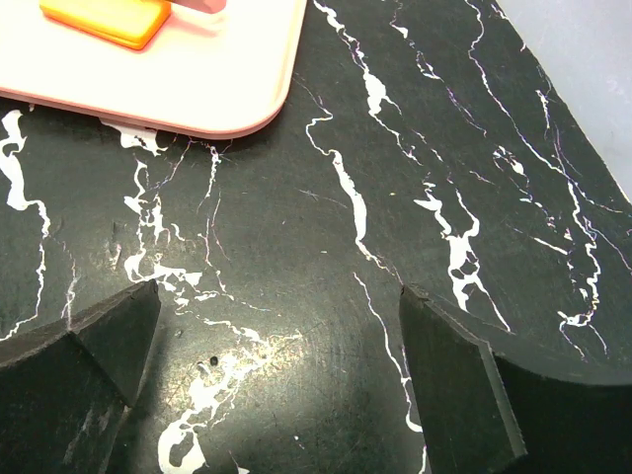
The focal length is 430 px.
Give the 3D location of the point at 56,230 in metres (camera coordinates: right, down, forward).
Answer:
(-0.107, -0.003, 0.171)

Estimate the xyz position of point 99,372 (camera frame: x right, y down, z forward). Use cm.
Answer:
(-5.4, 3.4, 10.3)

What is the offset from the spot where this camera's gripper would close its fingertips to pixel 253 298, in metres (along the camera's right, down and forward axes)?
(-0.012, 0.006, 0.026)

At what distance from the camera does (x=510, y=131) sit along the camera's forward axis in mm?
238

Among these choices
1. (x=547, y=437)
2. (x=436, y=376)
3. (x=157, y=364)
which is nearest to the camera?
(x=547, y=437)

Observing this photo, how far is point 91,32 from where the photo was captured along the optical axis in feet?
0.686

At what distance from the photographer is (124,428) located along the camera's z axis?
0.483 feet

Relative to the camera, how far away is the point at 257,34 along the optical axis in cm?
23.1

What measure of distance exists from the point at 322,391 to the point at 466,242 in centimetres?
9.7

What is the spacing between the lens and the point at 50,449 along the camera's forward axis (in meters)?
0.082

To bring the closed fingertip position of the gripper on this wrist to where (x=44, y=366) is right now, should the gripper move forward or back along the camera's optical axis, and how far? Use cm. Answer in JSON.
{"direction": "back", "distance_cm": 6.8}

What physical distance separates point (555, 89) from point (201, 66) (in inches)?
8.02

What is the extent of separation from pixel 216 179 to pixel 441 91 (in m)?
0.136

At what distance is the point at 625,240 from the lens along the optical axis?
0.221m

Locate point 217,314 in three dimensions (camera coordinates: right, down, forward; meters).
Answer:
(-0.039, 0.031, 0.169)

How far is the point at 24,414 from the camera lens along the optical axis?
74 millimetres

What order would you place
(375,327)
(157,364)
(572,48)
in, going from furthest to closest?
(572,48) > (375,327) > (157,364)

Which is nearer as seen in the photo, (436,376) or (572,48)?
(436,376)

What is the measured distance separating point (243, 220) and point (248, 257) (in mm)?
17

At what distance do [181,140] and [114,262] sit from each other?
65 mm

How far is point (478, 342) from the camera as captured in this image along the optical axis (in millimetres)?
91

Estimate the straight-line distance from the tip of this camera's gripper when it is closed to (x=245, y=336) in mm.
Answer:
31

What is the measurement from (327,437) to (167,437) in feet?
0.190

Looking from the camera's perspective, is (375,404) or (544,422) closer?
(544,422)

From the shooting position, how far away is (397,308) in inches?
7.26

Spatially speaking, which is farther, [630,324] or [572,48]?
[572,48]

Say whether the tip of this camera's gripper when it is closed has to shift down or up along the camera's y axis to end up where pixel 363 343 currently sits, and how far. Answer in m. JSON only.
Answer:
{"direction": "down", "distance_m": 0.024}
